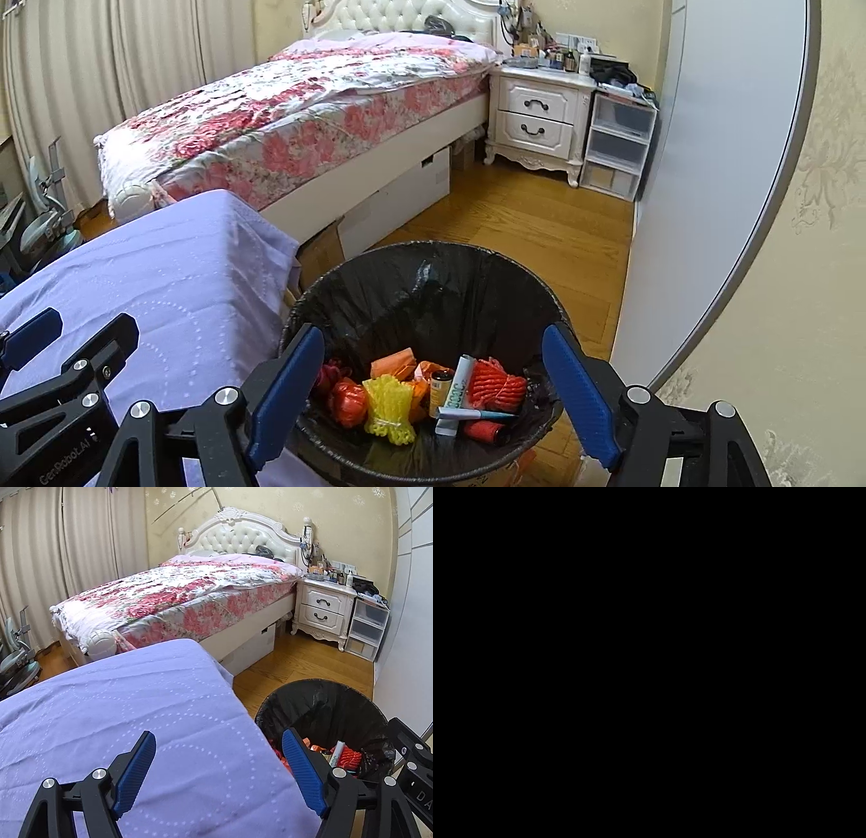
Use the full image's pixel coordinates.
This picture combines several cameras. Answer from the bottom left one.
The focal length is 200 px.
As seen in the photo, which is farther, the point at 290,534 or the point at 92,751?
the point at 290,534

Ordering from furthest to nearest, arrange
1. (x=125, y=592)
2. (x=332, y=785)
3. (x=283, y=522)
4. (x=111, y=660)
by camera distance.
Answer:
1. (x=283, y=522)
2. (x=125, y=592)
3. (x=111, y=660)
4. (x=332, y=785)

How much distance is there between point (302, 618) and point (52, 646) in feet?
10.391

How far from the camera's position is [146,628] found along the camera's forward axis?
63.6 cm

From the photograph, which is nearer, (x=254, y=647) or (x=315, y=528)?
(x=254, y=647)

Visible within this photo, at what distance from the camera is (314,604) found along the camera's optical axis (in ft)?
5.054

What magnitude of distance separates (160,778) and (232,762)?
7.4 cm

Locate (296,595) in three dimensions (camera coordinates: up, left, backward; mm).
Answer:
(641, -740, -1672)

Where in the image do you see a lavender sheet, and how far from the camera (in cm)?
[104,739], 20.1 cm

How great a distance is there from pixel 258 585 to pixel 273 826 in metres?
1.177

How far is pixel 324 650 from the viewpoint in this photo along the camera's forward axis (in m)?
1.585

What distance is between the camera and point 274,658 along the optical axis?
1496 mm

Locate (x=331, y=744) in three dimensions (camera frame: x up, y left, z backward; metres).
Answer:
(-0.177, -0.259, -0.356)

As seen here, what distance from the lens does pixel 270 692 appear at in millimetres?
1187

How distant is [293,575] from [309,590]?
233 mm

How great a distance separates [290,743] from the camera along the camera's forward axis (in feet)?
0.317

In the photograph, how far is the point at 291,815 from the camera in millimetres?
121

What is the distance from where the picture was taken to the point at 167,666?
1.072 feet
